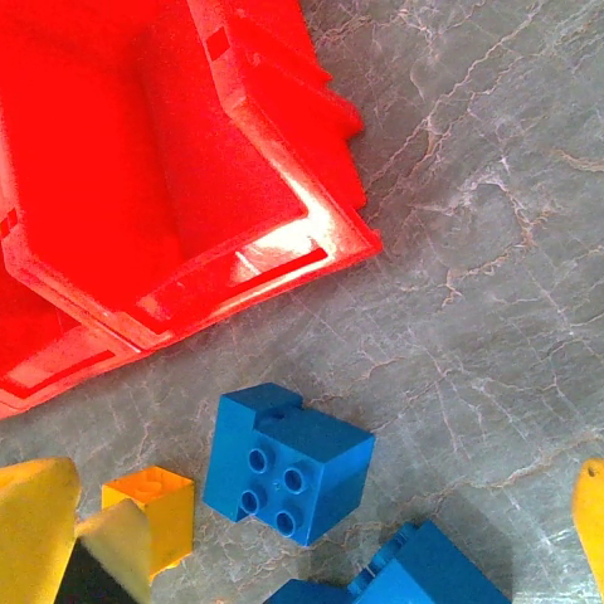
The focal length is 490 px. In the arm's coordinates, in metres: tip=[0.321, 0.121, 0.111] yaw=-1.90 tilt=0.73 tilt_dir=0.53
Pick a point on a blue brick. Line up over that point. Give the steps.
Blue brick: at (286, 463)
Where the gripper would land: (479, 397)
Error right in the image ≈ -0.055 m
Error up in the image ≈ -0.023 m
Image right, in the arm's axes = (cos(yaw), sin(yaw)) = (cos(-1.90), sin(-1.90)) = (-0.323, -0.946)
Image up, in the arm's axes = (-sin(yaw), cos(yaw)) = (0.946, -0.323)
Move = error right × image right + error up × image up = -0.055 × (-0.323, -0.946) + (-0.023) × (0.946, -0.323) = (-0.004, 0.059) m
Target = tip + move = (0.321, 0.121) + (-0.004, 0.059) = (0.317, 0.180) m
Length of the move = √((-0.004)² + 0.059²) = 0.059 m
Lined up to begin with (within 0.02 m)? 0.059 ≥ 0.02, so no
